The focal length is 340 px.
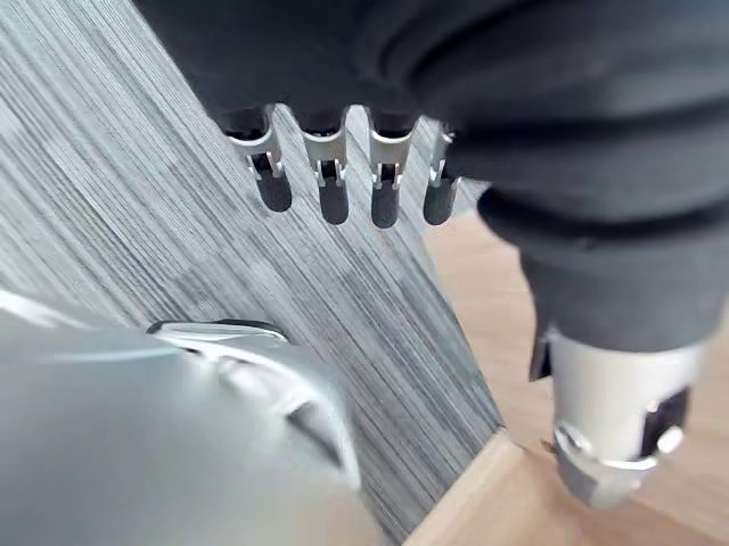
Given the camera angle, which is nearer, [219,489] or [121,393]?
[219,489]

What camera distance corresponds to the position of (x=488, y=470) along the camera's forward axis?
63.4 centimetres

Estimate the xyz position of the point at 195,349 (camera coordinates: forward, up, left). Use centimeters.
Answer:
(23.0, -4.5, 12.0)

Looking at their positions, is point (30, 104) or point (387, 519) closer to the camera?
point (30, 104)

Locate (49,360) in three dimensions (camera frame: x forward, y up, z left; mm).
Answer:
(149, -34, 142)

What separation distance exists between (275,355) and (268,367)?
2.2cm

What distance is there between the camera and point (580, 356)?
0.053 meters

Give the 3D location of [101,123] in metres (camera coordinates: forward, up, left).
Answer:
(0.490, 0.227, 0.390)

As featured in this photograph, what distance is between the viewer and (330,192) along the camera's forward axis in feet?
0.525

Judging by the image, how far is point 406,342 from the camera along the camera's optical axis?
64.1cm

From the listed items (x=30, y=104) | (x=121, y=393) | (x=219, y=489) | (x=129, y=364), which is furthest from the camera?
(x=30, y=104)

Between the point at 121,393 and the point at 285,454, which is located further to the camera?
the point at 285,454

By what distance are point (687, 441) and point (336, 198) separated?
1.397 feet

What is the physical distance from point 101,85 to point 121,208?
0.180 meters

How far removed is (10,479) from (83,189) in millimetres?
520

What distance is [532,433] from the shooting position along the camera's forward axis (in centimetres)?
58.2

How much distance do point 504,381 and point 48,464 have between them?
58.9 cm

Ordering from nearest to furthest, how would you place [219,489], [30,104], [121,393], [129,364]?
[219,489], [121,393], [129,364], [30,104]

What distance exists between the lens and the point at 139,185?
0.502 metres

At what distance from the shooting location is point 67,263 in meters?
0.465

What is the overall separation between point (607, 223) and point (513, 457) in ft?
2.355

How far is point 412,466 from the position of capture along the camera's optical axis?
629 millimetres

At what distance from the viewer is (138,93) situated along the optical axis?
0.510 metres
